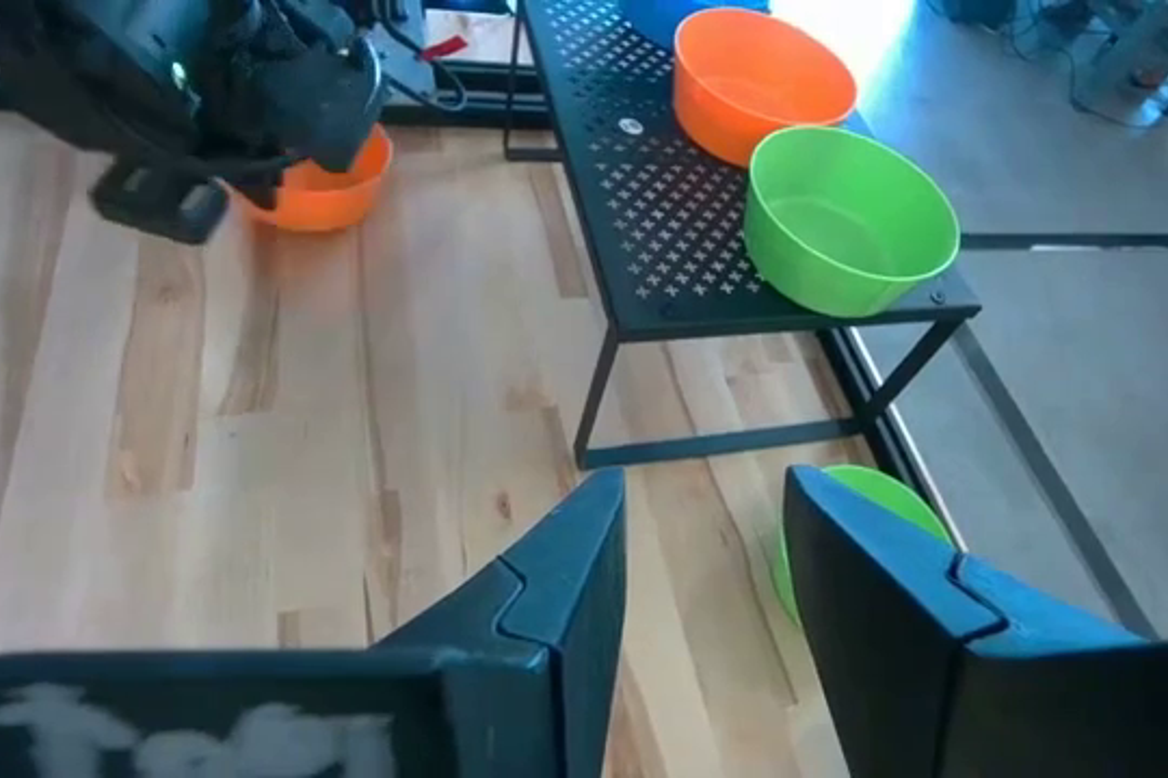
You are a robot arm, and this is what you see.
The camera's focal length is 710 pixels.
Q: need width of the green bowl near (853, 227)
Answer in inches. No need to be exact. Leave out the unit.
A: 5
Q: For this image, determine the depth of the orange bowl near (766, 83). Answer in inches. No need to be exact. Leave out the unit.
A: 18
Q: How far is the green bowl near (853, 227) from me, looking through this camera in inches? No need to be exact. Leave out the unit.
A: 17
